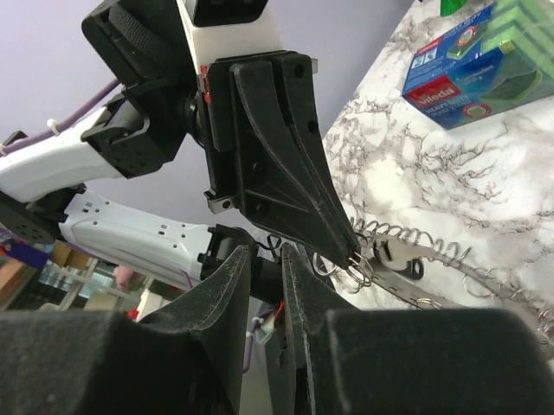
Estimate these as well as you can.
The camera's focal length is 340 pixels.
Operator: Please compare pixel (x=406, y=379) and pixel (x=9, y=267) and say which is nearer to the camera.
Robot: pixel (x=406, y=379)
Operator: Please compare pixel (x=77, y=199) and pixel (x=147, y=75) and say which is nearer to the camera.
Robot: pixel (x=147, y=75)
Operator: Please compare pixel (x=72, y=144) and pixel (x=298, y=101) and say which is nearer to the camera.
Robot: pixel (x=298, y=101)
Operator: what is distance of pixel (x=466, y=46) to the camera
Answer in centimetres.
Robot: 29.7 centimetres
